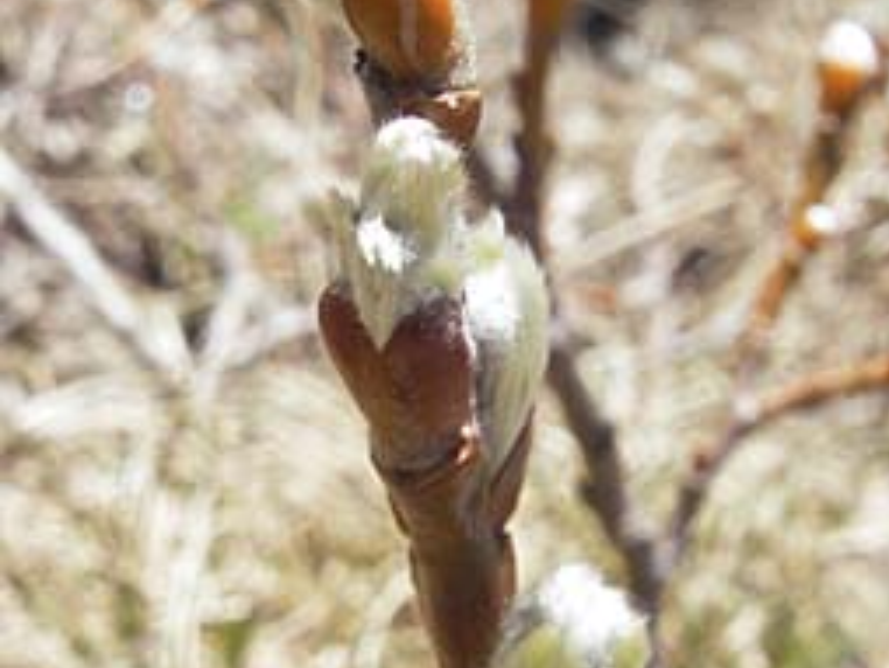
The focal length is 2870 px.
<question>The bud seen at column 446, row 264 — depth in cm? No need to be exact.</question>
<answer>12</answer>
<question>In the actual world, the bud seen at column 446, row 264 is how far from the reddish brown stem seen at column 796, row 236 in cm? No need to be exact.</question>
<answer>12</answer>
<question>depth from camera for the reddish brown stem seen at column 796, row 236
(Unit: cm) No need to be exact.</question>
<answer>23</answer>
